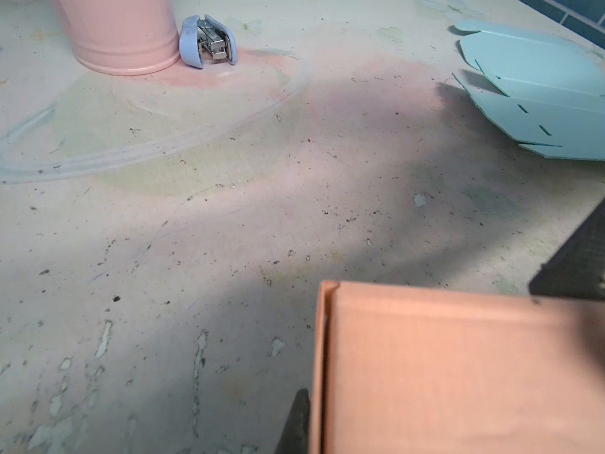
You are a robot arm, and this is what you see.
Query: In the frame, is the small stapler to the right or to the left of the box seen at (534,403)?
(1) left
(2) right
Result: 1
Query: When the box seen at (534,403) is moved over to the small stapler, does it end up farther from the camera or closer to it?
(1) farther
(2) closer
Result: 1
